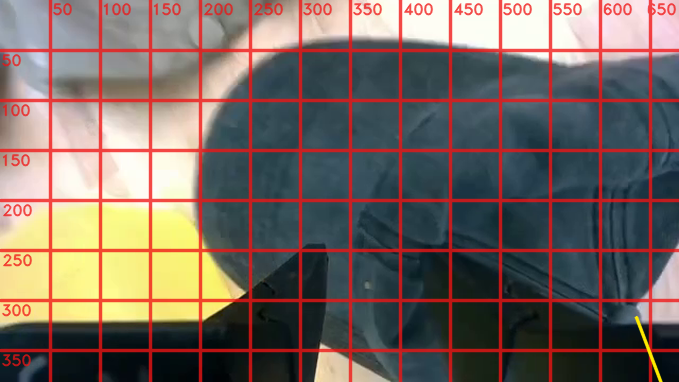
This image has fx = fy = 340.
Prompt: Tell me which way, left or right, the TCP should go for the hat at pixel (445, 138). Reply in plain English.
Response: right

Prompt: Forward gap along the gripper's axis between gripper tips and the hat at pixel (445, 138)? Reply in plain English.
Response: About 0.019 m along the axis.

